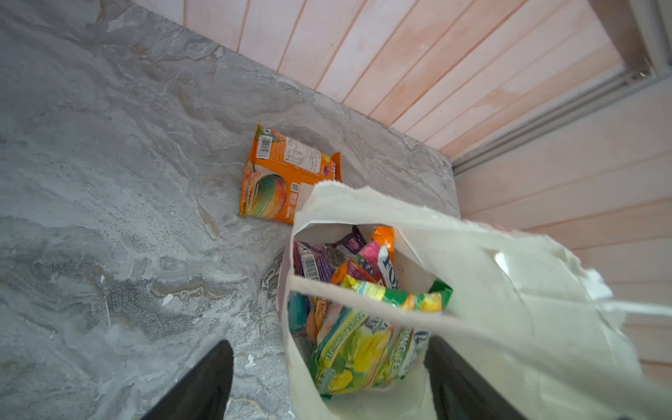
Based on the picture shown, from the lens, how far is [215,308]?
11.03 inches

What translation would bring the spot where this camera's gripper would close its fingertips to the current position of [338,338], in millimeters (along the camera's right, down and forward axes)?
(8, 57, 123)

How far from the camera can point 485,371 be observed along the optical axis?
18.2cm

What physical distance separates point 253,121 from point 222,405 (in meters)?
0.361

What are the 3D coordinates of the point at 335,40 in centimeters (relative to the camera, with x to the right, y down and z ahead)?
(0.9, -26.2, 37.8)

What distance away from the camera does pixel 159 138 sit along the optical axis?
0.975 feet

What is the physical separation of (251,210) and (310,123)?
197mm

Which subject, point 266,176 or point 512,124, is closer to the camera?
point 266,176

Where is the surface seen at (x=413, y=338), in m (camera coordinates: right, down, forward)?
(0.091, 0.126, 0.257)

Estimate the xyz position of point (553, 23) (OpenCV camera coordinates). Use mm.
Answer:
(338, -272, 356)

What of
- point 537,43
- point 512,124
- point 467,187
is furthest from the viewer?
point 467,187

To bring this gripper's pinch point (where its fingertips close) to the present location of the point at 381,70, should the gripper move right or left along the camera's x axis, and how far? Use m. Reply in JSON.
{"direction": "right", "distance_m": 0.092}

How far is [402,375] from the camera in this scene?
272 millimetres

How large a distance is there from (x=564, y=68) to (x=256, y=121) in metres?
0.550

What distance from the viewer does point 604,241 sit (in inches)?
17.19

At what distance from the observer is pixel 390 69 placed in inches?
16.64

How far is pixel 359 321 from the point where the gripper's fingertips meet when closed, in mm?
133

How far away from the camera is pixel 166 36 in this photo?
13.22 inches

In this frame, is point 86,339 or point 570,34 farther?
point 570,34

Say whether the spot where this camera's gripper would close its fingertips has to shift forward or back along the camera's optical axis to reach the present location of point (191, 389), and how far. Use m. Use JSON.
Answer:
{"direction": "back", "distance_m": 0.028}

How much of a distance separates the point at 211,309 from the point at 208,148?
0.199 metres

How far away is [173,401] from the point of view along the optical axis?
6.3cm

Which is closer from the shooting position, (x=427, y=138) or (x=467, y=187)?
(x=427, y=138)

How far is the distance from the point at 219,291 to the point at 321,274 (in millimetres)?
126

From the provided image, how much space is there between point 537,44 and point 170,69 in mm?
568

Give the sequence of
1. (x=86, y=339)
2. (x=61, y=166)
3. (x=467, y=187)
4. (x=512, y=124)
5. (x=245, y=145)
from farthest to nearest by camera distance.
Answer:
(x=467, y=187), (x=512, y=124), (x=245, y=145), (x=61, y=166), (x=86, y=339)

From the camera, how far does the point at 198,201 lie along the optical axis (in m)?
0.301
